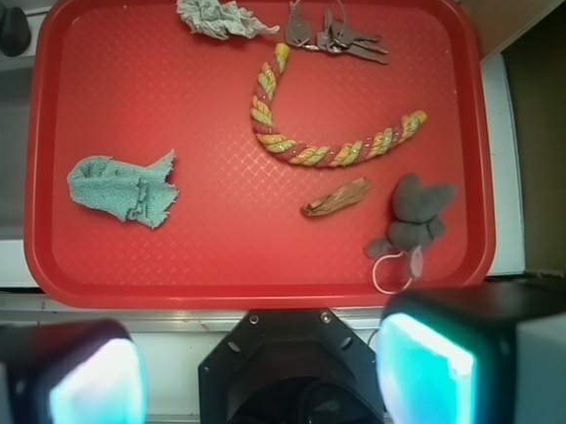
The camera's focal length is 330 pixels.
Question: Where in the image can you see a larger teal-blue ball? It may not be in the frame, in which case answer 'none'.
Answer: none

